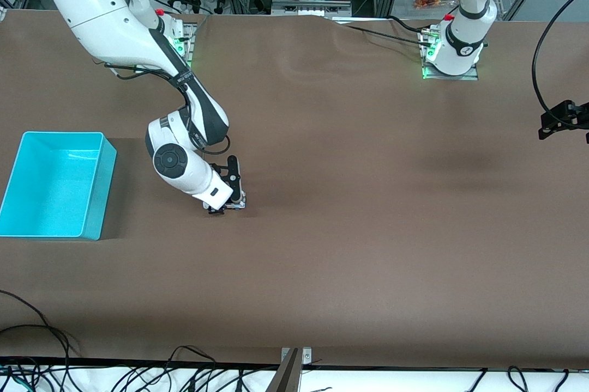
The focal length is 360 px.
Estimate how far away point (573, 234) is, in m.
1.070
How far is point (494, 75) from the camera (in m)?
1.245
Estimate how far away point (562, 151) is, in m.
1.159
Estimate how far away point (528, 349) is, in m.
0.966
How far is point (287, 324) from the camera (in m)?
0.984
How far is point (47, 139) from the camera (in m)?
1.109
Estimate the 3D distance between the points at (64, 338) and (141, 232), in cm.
33.8
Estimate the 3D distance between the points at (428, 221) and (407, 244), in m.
0.100
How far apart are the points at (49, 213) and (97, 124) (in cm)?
32.4
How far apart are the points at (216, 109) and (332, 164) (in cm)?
47.5
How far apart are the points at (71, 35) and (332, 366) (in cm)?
144.0
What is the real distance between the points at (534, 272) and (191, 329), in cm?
99.2
